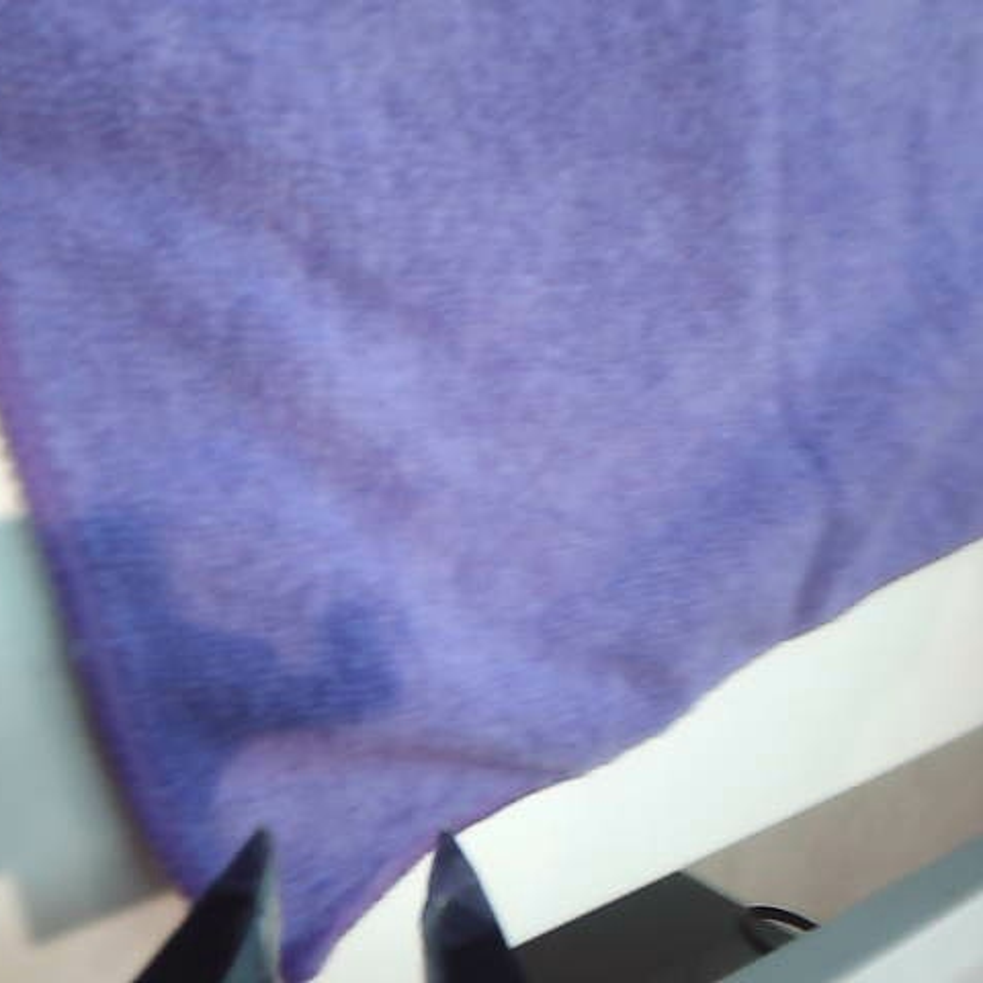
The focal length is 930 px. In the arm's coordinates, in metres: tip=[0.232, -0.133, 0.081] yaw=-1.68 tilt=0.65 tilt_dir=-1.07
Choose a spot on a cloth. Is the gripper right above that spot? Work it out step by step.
Cloth: pixel (492, 410)
Spot straight below the gripper: (193, 696)
Error right in the image ≈ 0.052 m
Error up in the image ≈ 0.043 m
Image right, in the arm's axes = (cos(yaw), sin(yaw)) = (cos(-1.68), sin(-1.68)) = (-0.109, -0.994)
Image up, in the arm's axes = (-sin(yaw), cos(yaw)) = (0.994, -0.109)
Move = error right × image right + error up × image up = 0.052 × (-0.109, -0.994) + 0.043 × (0.994, -0.109) = (0.037, -0.056) m
Target = tip + move = (0.232, -0.133) + (0.037, -0.056) = (0.269, -0.189) m
Length of the move = √(0.037² + (-0.056)²) = 0.067 m
Lined up (within 0.02 m)? 0.067 ≥ 0.02, so no
